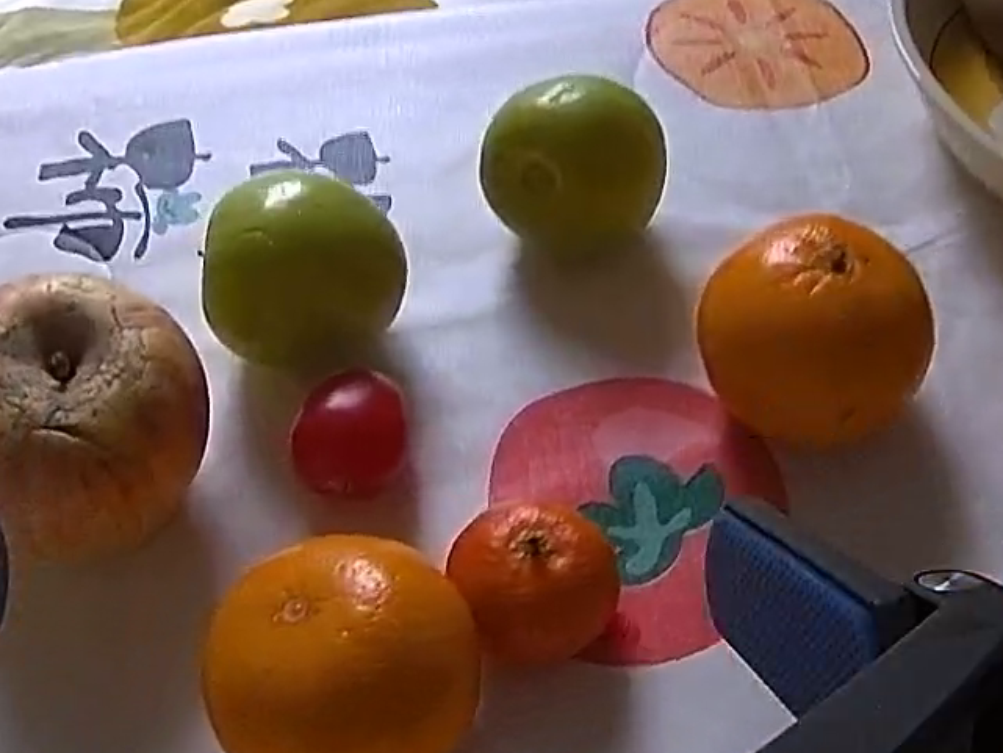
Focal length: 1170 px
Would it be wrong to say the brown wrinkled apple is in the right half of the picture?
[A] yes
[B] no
[A] yes
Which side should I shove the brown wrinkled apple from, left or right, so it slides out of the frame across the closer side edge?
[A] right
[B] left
[A] right
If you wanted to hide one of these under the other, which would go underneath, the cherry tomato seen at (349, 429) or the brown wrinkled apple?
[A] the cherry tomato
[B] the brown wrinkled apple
[A] the cherry tomato
